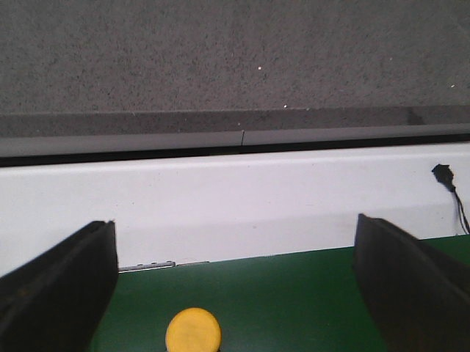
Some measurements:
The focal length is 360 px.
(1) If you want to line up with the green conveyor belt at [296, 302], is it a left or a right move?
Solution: Right.
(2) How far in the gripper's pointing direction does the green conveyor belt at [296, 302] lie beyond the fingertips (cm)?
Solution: 17.9 cm.
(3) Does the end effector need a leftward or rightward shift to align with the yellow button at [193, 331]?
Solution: Left.
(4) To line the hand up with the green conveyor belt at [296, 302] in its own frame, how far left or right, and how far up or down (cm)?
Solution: 6.0 cm to the right; 17.5 cm down.
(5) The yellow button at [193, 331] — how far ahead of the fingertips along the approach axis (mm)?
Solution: 129 mm.
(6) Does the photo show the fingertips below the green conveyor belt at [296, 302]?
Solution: No.
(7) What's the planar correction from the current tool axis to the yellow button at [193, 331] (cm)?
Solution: 3.2 cm to the left; 15.9 cm down.
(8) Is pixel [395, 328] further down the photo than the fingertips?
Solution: Yes.
